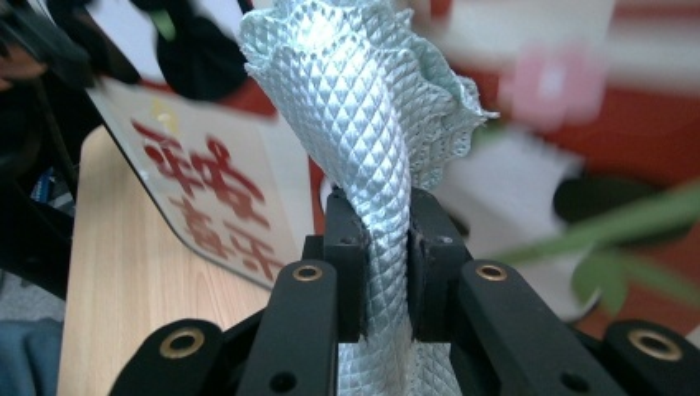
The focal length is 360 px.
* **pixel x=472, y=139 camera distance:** 8.2 centimetres
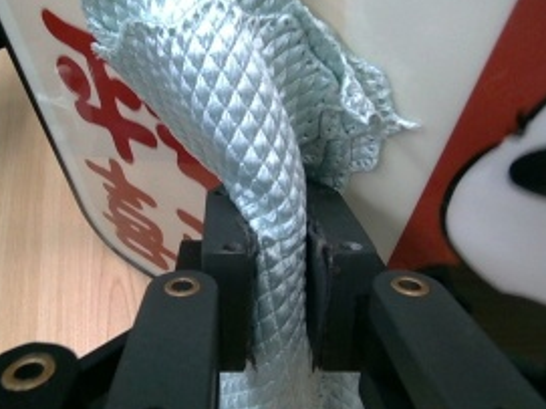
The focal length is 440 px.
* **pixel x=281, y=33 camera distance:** 7.2 centimetres
